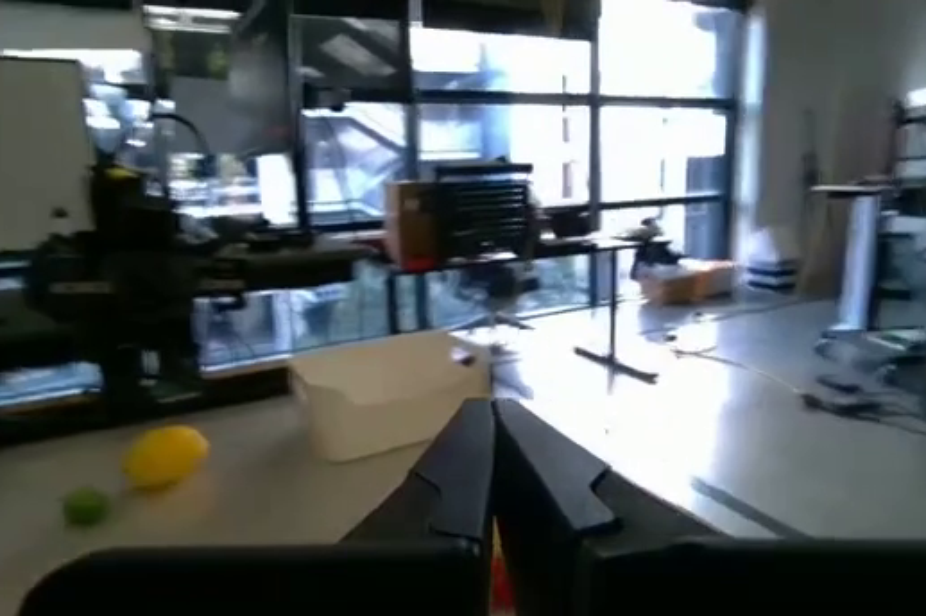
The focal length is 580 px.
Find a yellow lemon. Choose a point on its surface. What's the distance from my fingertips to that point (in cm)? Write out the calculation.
Where the fingertips would meet: at (500, 422), depth ~ 10.9 cm
Yellow lemon: at (169, 450), depth ~ 52.7 cm
Ahead = object depth - fingertip depth = 52.7 - 10.9 = 41.8 cm
Right of the fingertips ~ -26.1 cm
Down from the fingertips ~ 9.7 cm
Straight-line distance = sqrt(ahead**2 + right**2 + down**2) = sqrt(41.8**2 + (-26.1)**2 + 9.7**2) = 50.2 cm
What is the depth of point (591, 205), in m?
4.720
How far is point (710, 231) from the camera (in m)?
5.338
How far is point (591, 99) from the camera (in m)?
4.528
